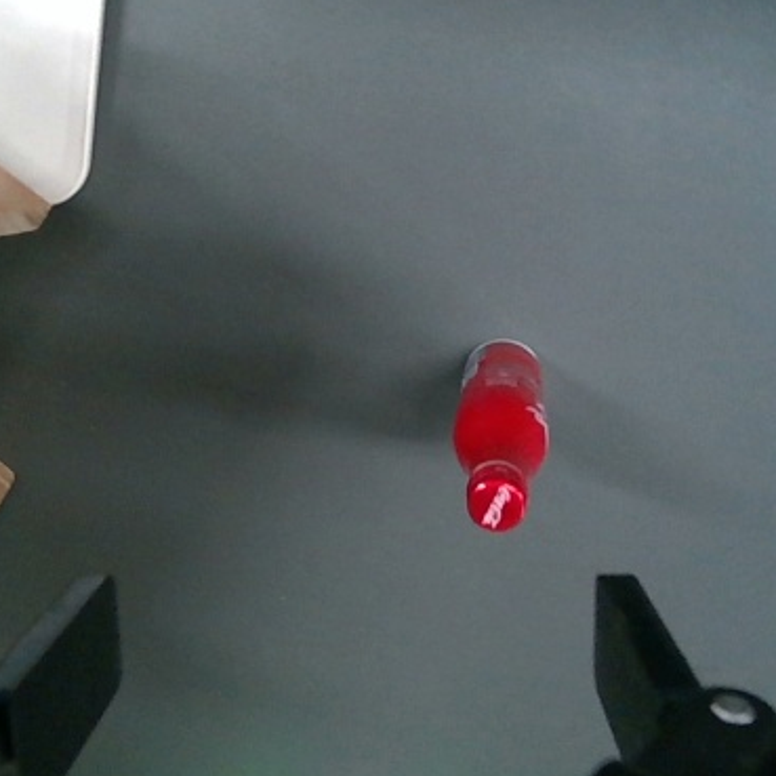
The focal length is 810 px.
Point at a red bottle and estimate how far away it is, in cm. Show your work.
Location: (501, 434)
Edge pixels: (453, 435), (549, 435)
Apparent size = 549 - 453 = 96 px
Physical size: about 5.1 cm
Distance = focal length * physical size / apparent size = 810 * 5.1 / 96 = 43.0 cm
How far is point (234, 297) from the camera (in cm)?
56.4
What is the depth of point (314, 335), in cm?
56.3
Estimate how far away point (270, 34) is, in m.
0.518
